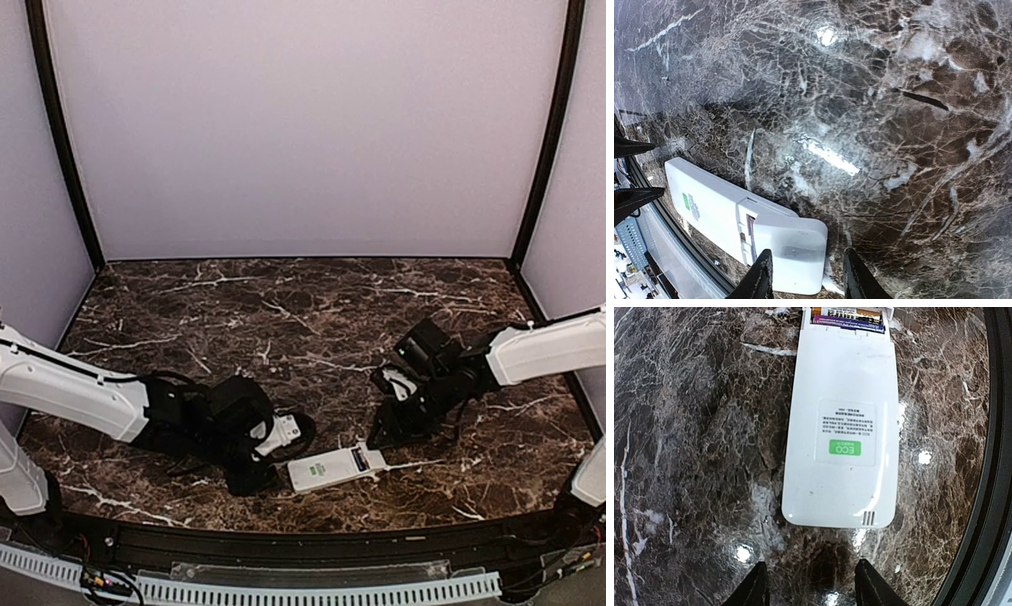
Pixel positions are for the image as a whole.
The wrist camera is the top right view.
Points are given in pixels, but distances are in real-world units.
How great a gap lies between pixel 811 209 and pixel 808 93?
0.056 m

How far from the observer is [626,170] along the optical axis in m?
0.348

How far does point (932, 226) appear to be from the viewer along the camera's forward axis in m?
0.074

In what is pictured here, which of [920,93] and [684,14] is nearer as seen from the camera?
[920,93]

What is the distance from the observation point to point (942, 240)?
0.238ft

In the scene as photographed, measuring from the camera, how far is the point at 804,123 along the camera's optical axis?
94 mm

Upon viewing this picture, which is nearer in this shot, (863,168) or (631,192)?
(863,168)

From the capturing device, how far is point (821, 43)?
8.0 centimetres

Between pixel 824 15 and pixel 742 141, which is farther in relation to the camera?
pixel 742 141

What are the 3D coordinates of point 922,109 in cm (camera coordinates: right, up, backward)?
(4.1, 1.4, -6.7)

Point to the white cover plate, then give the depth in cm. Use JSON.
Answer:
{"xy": [794, 252], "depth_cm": 9.7}

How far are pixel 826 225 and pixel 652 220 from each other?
15.30 inches

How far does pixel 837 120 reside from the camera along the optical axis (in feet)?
0.281

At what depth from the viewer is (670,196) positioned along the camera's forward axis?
0.220m

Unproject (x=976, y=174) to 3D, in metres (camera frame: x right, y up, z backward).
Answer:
(0.062, -0.009, -0.061)

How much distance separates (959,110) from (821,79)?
55 mm

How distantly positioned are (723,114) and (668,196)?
0.588 ft

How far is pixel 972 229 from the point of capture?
0.064 metres
